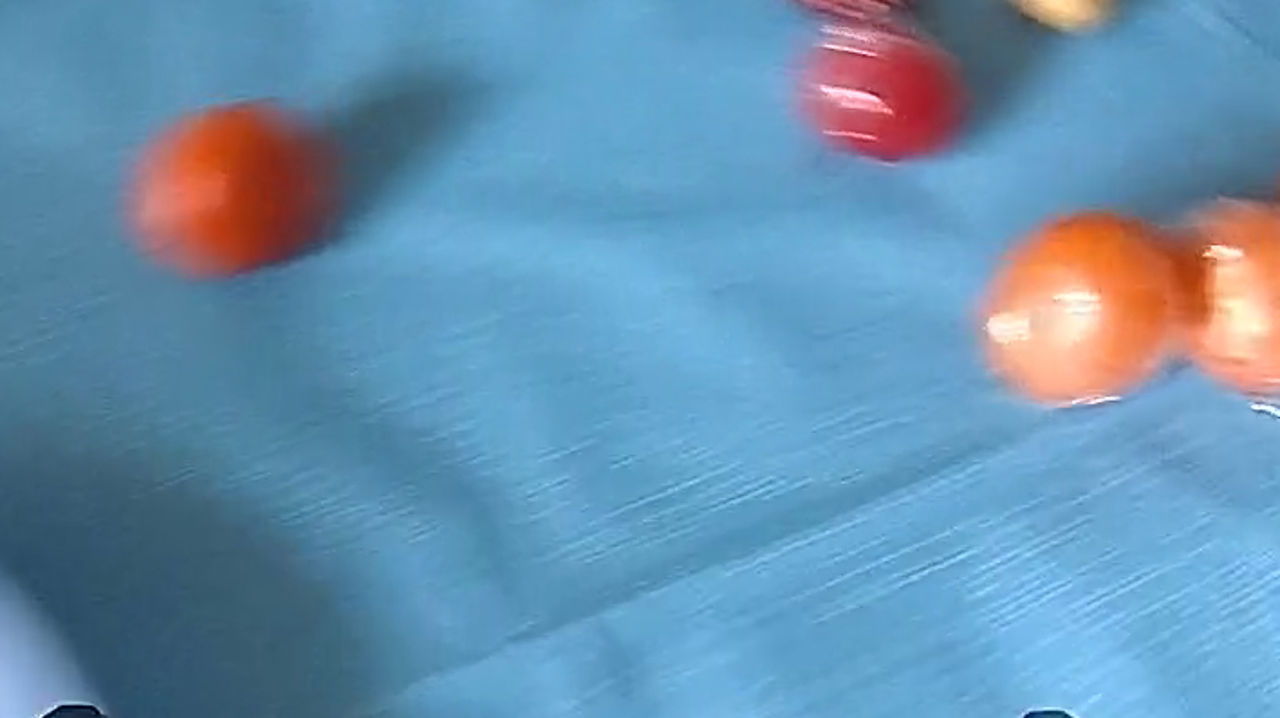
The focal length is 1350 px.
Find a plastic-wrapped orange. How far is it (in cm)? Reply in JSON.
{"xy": [1085, 294], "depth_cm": 23.4}
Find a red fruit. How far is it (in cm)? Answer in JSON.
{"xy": [876, 83], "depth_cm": 27.0}
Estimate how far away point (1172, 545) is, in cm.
24.0
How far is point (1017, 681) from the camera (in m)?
0.231
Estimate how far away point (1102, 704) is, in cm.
22.7
